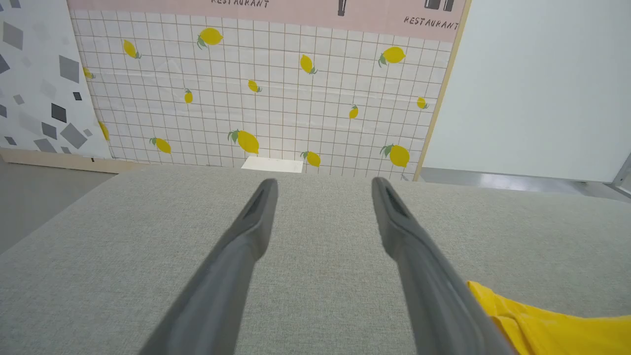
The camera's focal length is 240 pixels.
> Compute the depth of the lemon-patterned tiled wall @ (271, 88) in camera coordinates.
83.4 cm
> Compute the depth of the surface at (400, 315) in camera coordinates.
20.4 cm
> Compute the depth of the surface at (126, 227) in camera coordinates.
28.2 cm
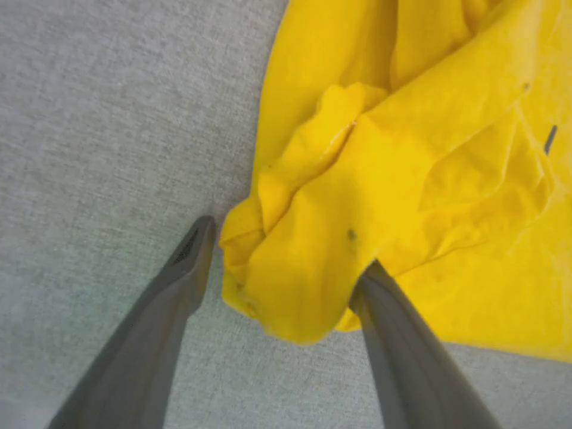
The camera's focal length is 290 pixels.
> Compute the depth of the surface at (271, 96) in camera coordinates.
9.8 cm
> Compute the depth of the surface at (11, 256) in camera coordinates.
8.7 cm
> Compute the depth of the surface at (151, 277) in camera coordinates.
10.2 cm
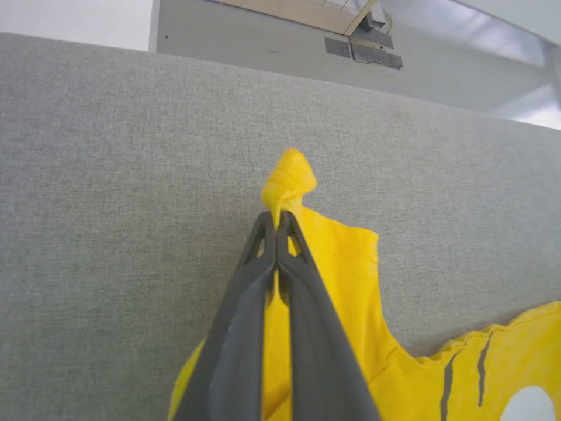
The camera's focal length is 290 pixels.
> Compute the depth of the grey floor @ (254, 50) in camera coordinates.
62.7 cm
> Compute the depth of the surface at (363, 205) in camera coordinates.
19.5 cm
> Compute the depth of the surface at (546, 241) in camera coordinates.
26.4 cm
